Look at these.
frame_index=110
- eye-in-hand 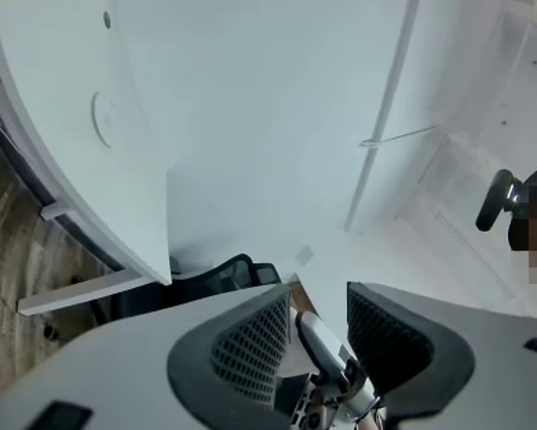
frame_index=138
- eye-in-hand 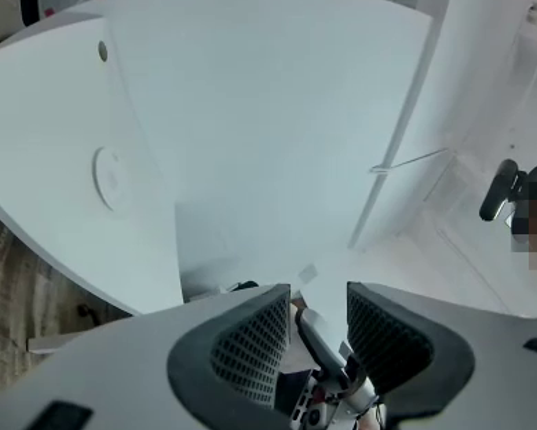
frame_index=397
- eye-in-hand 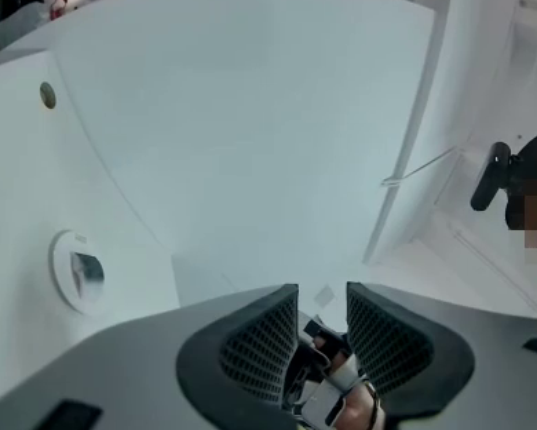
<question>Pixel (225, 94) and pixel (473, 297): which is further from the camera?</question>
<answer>pixel (473, 297)</answer>
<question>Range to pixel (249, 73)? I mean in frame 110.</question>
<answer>0.8 meters</answer>
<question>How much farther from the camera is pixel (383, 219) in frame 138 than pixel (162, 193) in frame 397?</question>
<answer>1.2 meters</answer>
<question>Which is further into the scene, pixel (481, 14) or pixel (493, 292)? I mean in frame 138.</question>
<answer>pixel (493, 292)</answer>
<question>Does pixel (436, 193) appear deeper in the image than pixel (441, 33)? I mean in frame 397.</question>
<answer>yes</answer>
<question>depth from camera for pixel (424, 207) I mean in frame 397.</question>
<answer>1.8 meters</answer>
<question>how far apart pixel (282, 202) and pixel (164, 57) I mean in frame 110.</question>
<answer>1.2 meters</answer>
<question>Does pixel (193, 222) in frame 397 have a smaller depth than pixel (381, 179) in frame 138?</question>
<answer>yes</answer>
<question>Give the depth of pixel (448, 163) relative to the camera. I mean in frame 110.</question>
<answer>1.6 meters</answer>
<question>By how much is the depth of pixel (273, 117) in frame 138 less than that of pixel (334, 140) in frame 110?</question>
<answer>0.4 meters</answer>
